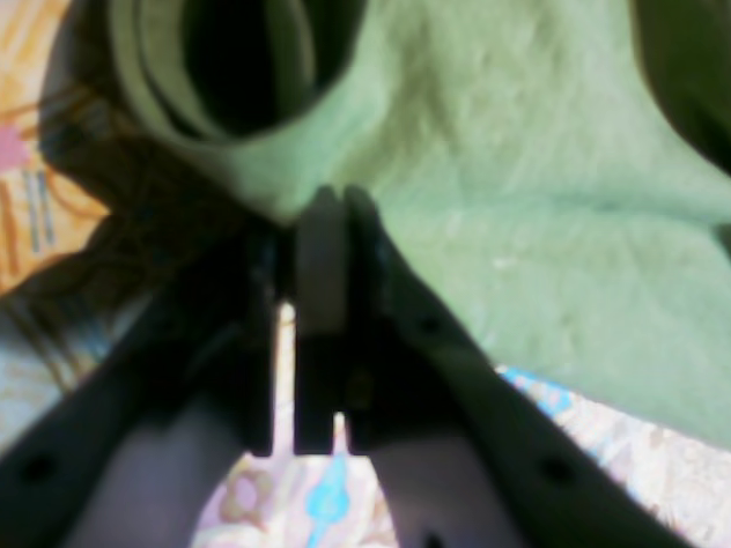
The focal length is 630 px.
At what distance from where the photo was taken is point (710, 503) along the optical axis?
0.849ft

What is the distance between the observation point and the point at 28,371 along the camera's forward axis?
10.3 cm

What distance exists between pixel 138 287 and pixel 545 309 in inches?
4.26

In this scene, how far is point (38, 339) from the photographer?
0.103 meters

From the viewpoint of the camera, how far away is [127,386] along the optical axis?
0.241ft

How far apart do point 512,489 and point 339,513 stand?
0.098m

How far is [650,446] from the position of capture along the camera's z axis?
0.729 ft

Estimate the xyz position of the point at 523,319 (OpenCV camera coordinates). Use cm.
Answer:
(4.1, 1.2, 16.8)

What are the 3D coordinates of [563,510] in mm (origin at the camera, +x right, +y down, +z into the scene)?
(19, 23, 62)

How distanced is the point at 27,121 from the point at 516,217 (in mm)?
111

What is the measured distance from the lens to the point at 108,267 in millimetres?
108

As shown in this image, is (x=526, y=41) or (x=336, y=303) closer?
(x=336, y=303)

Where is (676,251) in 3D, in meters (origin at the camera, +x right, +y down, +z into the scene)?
(0.095, -0.007, 0.201)

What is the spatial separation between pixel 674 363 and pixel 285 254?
164 millimetres

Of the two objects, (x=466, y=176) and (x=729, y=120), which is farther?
(x=729, y=120)

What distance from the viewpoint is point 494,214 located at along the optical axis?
154 mm

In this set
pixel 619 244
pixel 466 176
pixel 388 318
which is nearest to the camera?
pixel 388 318

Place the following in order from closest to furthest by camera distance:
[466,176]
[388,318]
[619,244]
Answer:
[388,318] → [466,176] → [619,244]

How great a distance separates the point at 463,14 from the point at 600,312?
0.316 feet

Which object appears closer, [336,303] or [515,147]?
[336,303]

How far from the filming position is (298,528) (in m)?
0.146

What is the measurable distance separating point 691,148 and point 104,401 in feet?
0.607

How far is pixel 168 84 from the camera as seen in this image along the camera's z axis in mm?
101
